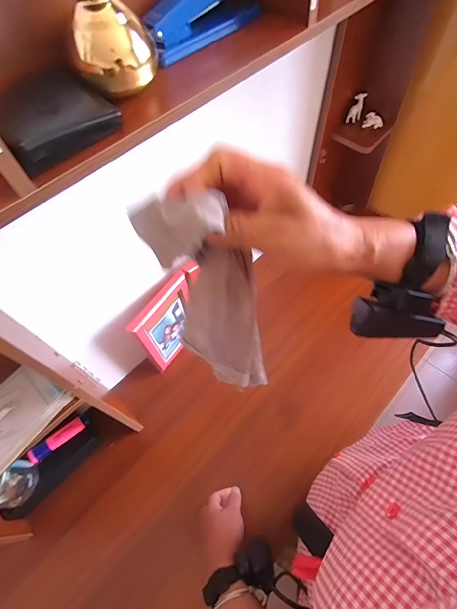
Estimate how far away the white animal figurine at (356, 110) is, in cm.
73.5
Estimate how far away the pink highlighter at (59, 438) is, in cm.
61.4
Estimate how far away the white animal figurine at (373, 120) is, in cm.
72.9
